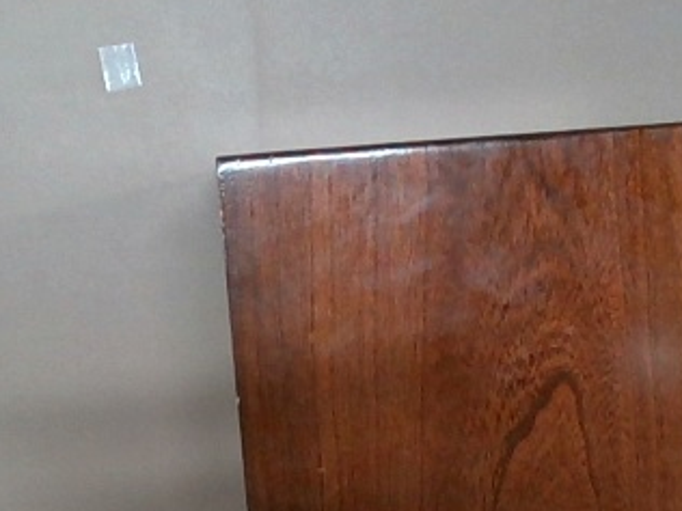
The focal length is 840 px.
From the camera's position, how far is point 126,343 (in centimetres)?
58.3

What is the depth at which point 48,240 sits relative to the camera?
22.43 inches

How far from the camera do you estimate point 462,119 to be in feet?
1.998

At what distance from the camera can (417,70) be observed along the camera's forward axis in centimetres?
60.1

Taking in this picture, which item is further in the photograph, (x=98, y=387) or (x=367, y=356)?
(x=98, y=387)

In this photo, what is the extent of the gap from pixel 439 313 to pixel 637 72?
0.321 meters

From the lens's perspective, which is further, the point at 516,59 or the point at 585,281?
the point at 516,59

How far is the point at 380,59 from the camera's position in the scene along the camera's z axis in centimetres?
59.7

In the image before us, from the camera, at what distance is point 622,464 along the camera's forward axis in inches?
16.48

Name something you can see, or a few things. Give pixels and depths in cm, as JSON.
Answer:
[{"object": "box", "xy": [497, 451], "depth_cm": 40.8}]

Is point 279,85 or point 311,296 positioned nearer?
point 311,296

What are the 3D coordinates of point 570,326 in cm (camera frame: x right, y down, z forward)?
(10.9, 3.5, 40.9)

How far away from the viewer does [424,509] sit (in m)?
0.405

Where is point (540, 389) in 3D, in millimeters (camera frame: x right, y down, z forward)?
(95, 65, 409)

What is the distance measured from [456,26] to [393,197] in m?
0.255

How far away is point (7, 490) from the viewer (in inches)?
22.66

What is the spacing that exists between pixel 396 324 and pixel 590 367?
0.098 metres

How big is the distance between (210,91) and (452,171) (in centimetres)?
24.4
